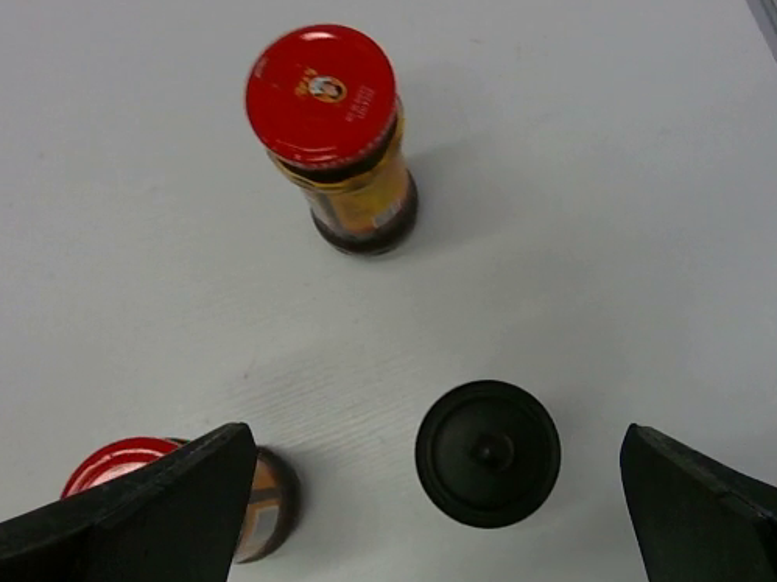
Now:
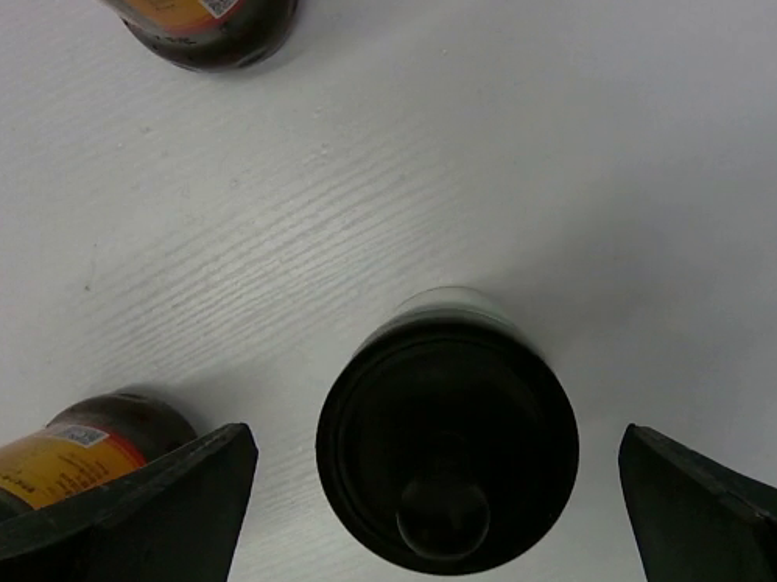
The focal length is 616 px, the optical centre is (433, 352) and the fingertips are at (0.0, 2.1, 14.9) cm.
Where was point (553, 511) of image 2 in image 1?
[545, 488]
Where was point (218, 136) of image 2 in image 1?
[351, 292]
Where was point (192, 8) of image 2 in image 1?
[365, 221]
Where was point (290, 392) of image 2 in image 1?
[367, 461]
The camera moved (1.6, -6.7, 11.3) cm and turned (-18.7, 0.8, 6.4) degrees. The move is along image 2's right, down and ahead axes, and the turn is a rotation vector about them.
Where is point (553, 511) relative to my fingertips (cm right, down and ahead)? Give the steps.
Match in image 1: (545, 488)
Lens distortion: small
Corrected for the turn = (545, 488) rotated by (18.7, -0.8, -6.4) degrees = (538, 272)
Shift in y = 272 - 511 = -239 px
Pixels from centre = 272 - 352 = -80 px
Depth = (focal length × move down - pixels from centre × move ahead) / shift = (616 × (-6.7) - (-80) × 11.3) / (-239) = (-4127.2 - (-904)) / (-239) = -3223.2 / (-239) = 13.5 cm
Right of the camera = (x - centre x) × depth / focal length = (553 - 433) × 13.5 / 616 = 2.6 cm
Down from the camera = (y - centre y) × depth / focal length = (511 - 352) × 13.5 / 616 = 3.5 cm
Offset = (right, down, depth) - fingertips = (2.6, 3.5, 13.5) - (0.0, 2.1, 14.9) = (2.6, 1.4, -1.4) cm
Between the fingers? maybe
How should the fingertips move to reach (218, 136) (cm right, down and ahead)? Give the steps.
Match in image 1: (351, 292)
Lens distortion: small
Corrected for the turn = (351, 292) rotated by (18.7, -0.8, -6.4) degrees = (316, 86)
Shift in x = 316 - 218 = 98 px
Pixels from centre = 316 - 433 = -117 px
Depth = (focal length × move right - pixels from centre × move ahead) / shift = (616 × 1.6 - (-117) × 11.3) / 98 = (985.6 - (-1322.1)) / 98 = 2307.7 / 98 = 23.5 cm
Right of the camera = (x - centre x) × depth / focal length = (218 - 433) × 23.5 / 616 = -8.2 cm
Down from the camera = (y - centre y) × depth / focal length = (136 - 352) × 23.5 / 616 = -8.2 cm
Offset = (right, down, depth) - fingertips = (-8.2, -8.2, 23.5) - (0.0, 2.1, 14.9) = (-8.2, -10.3, 8.6) cm
Between the fingers? no
